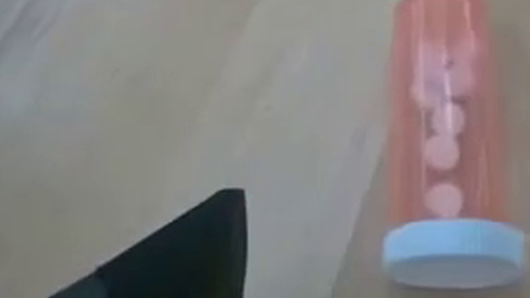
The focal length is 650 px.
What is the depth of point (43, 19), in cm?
18.4
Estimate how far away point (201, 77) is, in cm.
16.7
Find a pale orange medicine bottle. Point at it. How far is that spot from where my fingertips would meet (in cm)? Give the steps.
Where the fingertips would meet: pixel (397, 221), depth ≈ 11.0 cm
Pale orange medicine bottle: pixel (455, 241), depth ≈ 12.0 cm
Ahead = object depth - fingertip depth = 12.0 - 11.0 = 1.0 cm
Right of the fingertips ≈ 1.2 cm
Down from the fingertips ≈ 0.6 cm
Total distance = √(ahead² + right² + down²) = √(1.0² + 1.2² + 0.6²) = 1.7 cm
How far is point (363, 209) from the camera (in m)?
0.145
